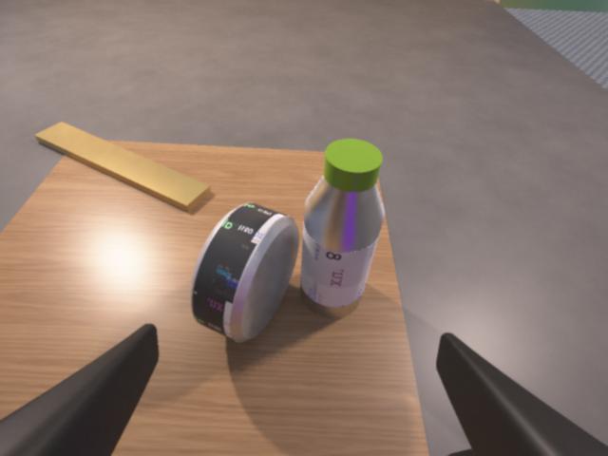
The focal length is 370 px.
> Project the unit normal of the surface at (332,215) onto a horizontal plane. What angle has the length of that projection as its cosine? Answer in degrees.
24
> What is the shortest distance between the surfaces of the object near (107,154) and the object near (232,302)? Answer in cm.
9
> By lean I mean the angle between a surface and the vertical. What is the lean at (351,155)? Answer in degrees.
90
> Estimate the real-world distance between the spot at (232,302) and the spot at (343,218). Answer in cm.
7
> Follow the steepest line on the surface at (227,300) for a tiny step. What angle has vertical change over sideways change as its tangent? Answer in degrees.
58
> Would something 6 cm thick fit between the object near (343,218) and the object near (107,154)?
Yes
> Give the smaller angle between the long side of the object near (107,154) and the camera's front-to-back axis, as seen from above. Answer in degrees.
64
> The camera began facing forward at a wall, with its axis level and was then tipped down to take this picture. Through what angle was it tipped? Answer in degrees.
46
